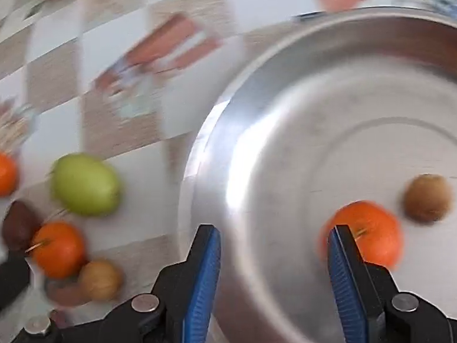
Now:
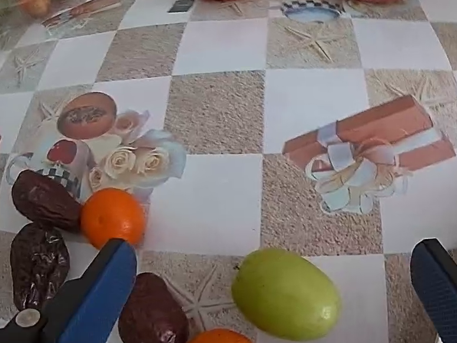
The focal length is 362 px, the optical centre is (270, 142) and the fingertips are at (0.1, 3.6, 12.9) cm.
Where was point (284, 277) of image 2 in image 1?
[70, 168]
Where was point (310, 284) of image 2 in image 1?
[86, 168]
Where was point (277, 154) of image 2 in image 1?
[88, 93]
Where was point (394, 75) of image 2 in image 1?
[170, 1]
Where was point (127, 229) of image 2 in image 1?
[1, 174]
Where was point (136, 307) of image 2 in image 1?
[7, 222]
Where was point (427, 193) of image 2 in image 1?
[197, 82]
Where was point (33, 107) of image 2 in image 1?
out of view
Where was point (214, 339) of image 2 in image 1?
[48, 228]
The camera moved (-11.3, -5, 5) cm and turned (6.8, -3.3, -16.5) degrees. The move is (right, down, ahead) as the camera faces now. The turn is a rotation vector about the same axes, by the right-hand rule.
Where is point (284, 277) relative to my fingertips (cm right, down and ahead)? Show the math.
In image 1: (70, 168)
Lens distortion: too large to triangulate
Depth by eye ≈ 13.9 cm
Right of the camera ≈ 0.5 cm
Down from the camera ≈ 5.4 cm
From the fingertips = (right, down, depth) - fingertips = (0.5, 5.4, 13.9) - (0.1, 3.6, 12.9) = (0.4, 1.8, 1.0) cm
Would closing now pinch that exact spot? no
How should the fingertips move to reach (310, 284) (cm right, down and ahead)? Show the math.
In image 1: (86, 168)
Lens distortion: too large to triangulate
Depth by eye ≈ 13.9 cm
Right of the camera ≈ 1.6 cm
Down from the camera ≈ 5.8 cm
From the fingertips = (right, down, depth) - fingertips = (1.6, 5.8, 13.9) - (0.1, 3.6, 12.9) = (1.5, 2.2, 1.0) cm
Would closing now pinch that exact spot? no
